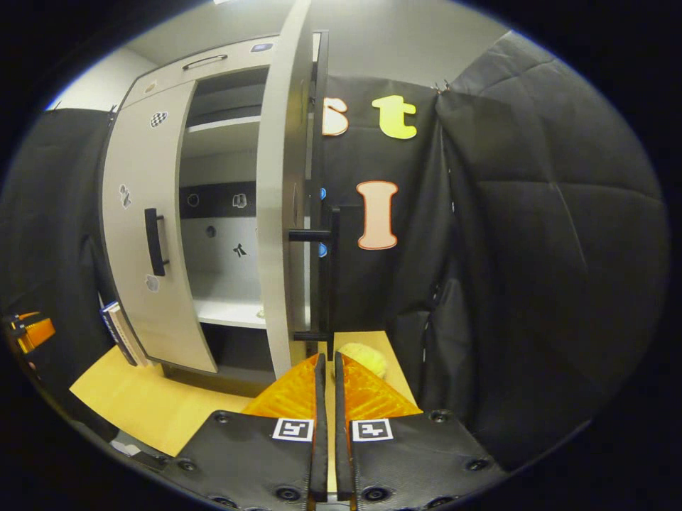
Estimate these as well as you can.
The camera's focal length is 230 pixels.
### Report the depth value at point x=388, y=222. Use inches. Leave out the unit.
34.2

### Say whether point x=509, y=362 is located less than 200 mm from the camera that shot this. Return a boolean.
False

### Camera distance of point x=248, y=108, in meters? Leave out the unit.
0.462

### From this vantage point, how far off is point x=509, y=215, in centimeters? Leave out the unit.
47.1

